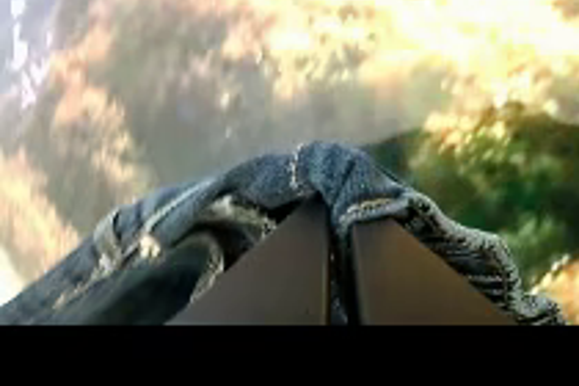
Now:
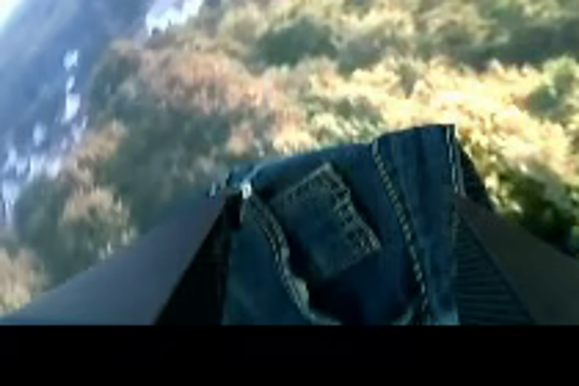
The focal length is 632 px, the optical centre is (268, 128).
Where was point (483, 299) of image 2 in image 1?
on the gripper
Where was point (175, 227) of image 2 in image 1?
on the gripper
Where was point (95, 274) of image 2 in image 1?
on the gripper
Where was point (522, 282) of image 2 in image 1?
on the gripper
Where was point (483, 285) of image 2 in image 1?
on the gripper
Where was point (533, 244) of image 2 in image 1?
on the gripper
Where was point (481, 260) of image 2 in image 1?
on the gripper
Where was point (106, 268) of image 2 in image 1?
on the gripper
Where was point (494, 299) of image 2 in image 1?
on the gripper
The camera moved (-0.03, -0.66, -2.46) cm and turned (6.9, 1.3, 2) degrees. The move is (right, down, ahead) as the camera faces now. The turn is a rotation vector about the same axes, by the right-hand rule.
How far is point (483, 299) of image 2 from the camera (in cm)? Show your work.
Match in image 1: it moves with the camera, so can't triangulate
Depth ≈ 13.9 cm
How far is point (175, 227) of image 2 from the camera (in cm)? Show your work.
Match in image 1: it moves with the camera, so can't triangulate
Depth ≈ 14.0 cm
